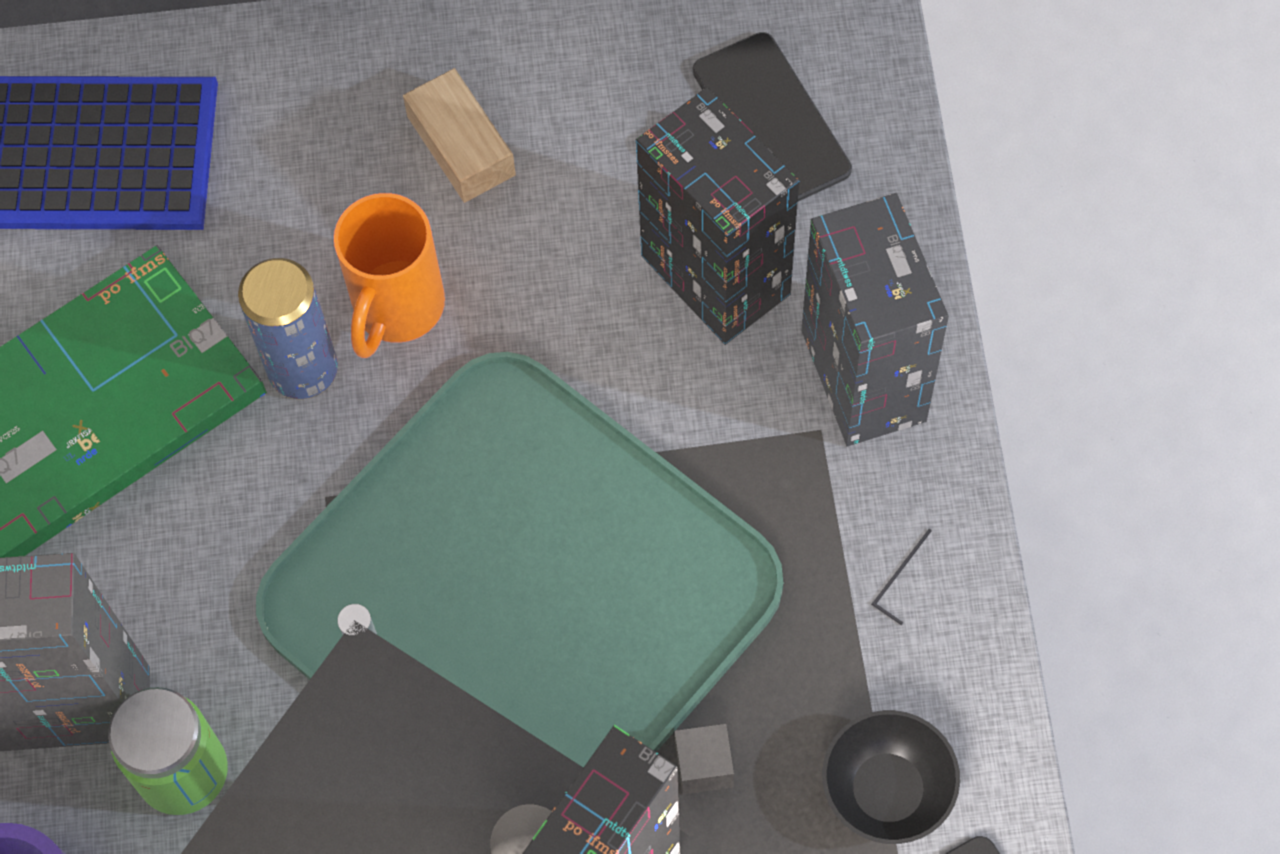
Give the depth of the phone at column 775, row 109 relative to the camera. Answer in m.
1.92

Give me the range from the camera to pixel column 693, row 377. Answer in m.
1.84

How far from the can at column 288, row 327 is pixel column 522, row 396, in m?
0.20

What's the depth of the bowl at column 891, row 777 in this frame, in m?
1.72

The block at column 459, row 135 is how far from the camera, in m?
1.89

